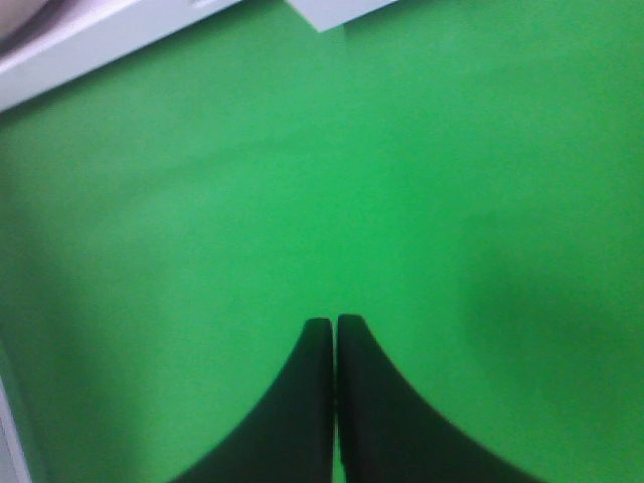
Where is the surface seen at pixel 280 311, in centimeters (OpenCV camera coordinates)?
(-1.9, 4.0, 22.6)

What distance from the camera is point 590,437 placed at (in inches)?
6.46

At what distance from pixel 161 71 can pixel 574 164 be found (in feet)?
0.714

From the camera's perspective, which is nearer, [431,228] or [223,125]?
[431,228]

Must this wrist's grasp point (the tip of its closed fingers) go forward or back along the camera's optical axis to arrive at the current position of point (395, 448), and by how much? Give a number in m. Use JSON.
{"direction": "back", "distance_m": 0.052}

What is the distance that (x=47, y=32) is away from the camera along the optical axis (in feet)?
0.873

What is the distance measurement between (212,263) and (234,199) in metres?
0.033

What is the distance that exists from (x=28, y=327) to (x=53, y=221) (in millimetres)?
63

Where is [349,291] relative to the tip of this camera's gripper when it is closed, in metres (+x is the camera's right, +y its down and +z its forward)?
(0.011, -0.002, 0.090)

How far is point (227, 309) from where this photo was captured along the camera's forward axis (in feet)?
0.785

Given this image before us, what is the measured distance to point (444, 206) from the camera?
0.651ft

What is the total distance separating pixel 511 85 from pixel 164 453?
0.723 feet

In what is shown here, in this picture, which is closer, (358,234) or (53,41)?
(358,234)

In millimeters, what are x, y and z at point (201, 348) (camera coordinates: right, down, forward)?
(-57, 60, 240)

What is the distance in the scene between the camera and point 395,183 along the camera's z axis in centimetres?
21.0

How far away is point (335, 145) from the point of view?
8.94 inches

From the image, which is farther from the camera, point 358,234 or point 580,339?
point 358,234

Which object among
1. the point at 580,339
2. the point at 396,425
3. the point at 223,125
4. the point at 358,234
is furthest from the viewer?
the point at 223,125

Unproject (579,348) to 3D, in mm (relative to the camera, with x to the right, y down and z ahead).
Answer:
(85, 42, 169)

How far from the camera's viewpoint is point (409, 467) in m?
0.063

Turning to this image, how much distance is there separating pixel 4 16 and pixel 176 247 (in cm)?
13.8

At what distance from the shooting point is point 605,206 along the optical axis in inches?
6.75

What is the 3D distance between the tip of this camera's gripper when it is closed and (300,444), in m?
0.051

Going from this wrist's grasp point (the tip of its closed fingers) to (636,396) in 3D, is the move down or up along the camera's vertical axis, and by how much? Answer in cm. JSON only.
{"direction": "down", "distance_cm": 2.4}

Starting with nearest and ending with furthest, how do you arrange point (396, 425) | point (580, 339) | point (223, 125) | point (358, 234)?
point (396, 425) < point (580, 339) < point (358, 234) < point (223, 125)

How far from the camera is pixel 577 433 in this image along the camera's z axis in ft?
0.543

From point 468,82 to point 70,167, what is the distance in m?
0.238
